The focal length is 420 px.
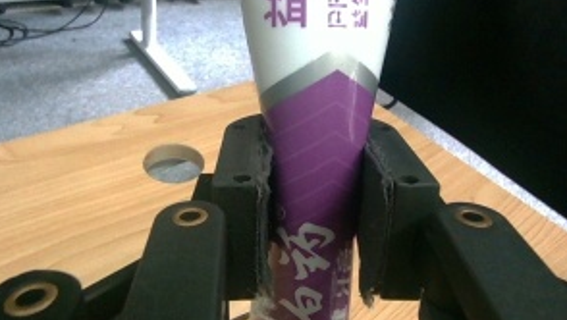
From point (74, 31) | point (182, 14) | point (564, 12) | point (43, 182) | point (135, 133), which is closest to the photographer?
point (43, 182)

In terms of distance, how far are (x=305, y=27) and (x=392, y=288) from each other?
0.176ft

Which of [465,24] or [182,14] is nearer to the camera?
[465,24]

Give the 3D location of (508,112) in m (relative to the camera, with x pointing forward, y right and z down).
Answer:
(1.142, 0.605, -0.128)

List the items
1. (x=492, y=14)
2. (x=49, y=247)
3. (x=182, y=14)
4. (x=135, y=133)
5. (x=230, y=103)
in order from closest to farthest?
(x=49, y=247), (x=135, y=133), (x=230, y=103), (x=492, y=14), (x=182, y=14)

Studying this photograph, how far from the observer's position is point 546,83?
105.3 cm

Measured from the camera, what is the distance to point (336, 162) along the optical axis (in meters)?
0.089

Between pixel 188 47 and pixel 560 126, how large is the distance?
52.30 inches

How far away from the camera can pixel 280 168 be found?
0.297 ft

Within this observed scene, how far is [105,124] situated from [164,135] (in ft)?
0.179

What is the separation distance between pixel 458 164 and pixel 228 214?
1.269 feet

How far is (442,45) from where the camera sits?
1226 mm

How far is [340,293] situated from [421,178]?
36mm

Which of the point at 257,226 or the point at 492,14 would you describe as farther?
the point at 492,14

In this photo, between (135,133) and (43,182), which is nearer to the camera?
(43,182)

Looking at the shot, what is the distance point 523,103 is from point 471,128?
0.532 feet

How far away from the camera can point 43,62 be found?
1457 mm

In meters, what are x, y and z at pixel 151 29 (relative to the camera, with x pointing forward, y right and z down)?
(1.543, -0.501, -0.493)

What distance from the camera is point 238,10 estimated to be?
6.940ft

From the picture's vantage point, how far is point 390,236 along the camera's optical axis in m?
0.080

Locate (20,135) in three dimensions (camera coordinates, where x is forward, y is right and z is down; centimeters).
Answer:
(116.6, -75.6, -6.9)

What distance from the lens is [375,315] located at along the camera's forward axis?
0.275 m

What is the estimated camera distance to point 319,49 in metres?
0.082
